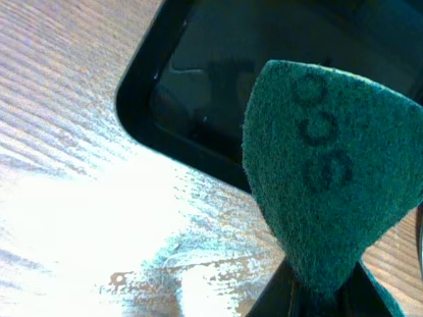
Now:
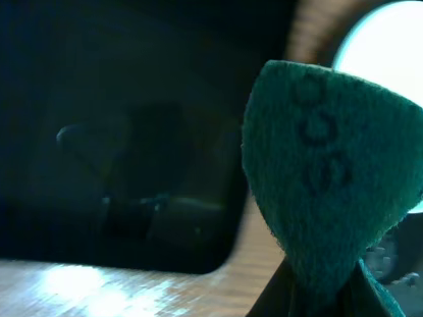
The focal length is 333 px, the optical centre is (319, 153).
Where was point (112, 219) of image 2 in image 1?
hidden
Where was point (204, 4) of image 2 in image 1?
[411, 1]
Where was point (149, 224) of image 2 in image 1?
hidden
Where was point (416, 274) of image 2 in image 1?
out of view
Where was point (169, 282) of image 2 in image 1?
hidden
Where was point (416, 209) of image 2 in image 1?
out of view
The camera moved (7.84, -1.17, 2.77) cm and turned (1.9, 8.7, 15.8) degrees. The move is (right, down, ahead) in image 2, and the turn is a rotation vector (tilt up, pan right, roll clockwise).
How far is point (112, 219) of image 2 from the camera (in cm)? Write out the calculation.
Same point in image 1: hidden, so can't triangulate
Estimated depth: about 21.8 cm
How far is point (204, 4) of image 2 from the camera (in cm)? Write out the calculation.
Same point in image 1: (411, 1)
Lens distortion: small
With the camera's turn undone = (411, 1) rotated by (-1.9, -8.7, -15.8) degrees = (317, 5)
Parallax in x = 317 - 204 = 113 px
Pixels from centre = 317 - 319 = -2 px
Depth = (focal length * move right - pixels from centre * move ahead) / parallax = (333 * 7.84 - (-2) * 2.77) / 113 = (2610.72 - (-5.54)) / 113 = 2616.26 / 113 = 23.2 cm
